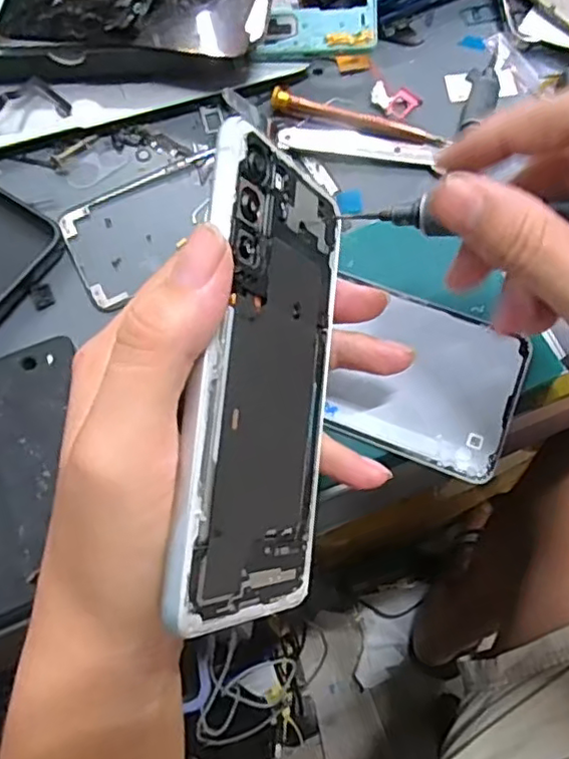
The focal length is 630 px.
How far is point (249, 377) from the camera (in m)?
0.210
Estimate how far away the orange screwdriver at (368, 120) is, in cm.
34.9
